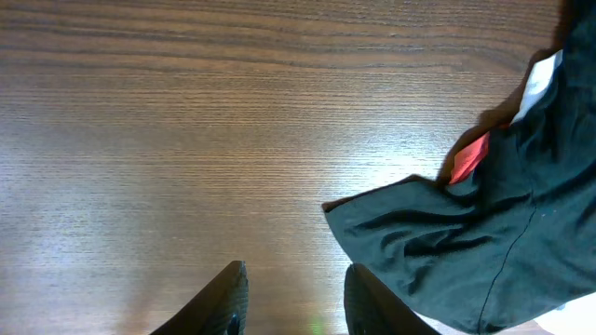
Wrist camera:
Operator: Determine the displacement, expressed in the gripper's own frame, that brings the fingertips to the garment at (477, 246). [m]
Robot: right by 0.144 meters; down by 0.086 meters; forward by 0.120 meters
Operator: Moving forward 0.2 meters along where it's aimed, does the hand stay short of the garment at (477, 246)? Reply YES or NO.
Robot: NO
